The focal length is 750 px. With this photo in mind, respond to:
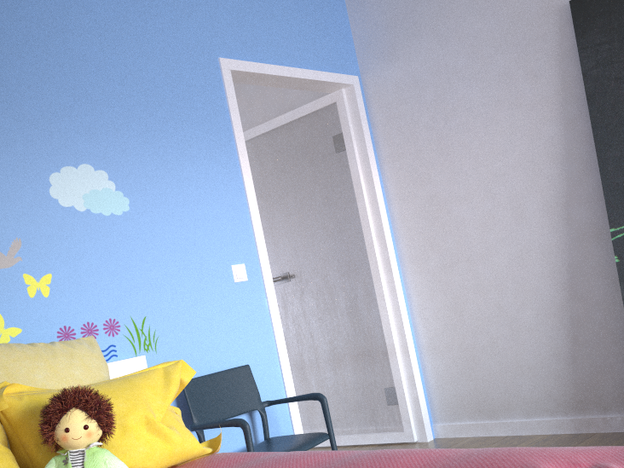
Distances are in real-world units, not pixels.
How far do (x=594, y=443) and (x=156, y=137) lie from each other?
7.86 ft

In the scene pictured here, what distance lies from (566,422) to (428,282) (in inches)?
41.1

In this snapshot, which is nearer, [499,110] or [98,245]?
[98,245]

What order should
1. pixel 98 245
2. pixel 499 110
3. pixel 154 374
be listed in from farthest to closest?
pixel 499 110 > pixel 98 245 > pixel 154 374

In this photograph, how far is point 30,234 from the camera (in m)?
2.81

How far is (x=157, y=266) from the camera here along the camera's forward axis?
3177mm

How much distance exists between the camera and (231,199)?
3.55 m

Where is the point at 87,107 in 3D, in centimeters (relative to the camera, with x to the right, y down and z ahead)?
(-91, -51, 311)

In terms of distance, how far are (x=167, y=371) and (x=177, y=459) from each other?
12.6 inches

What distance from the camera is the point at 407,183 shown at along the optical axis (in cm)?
428

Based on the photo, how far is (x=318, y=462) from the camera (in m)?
1.89

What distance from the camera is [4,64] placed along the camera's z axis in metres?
2.90

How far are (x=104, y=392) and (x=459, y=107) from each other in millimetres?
2648

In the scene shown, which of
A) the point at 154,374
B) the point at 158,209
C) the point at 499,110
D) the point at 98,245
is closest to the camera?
the point at 154,374

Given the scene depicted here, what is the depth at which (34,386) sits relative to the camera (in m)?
2.30

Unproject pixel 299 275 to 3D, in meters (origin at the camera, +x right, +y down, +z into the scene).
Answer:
(-0.08, 0.26, 4.70)

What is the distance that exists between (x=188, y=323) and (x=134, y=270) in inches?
13.1

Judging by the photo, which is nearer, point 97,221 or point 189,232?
point 97,221

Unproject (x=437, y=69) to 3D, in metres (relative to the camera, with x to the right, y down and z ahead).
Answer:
(0.67, -0.88, 4.10)

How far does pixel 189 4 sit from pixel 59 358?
1914 mm

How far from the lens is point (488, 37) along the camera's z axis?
3879 millimetres

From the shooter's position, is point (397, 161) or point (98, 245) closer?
point (98, 245)

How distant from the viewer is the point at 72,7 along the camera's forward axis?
3171mm
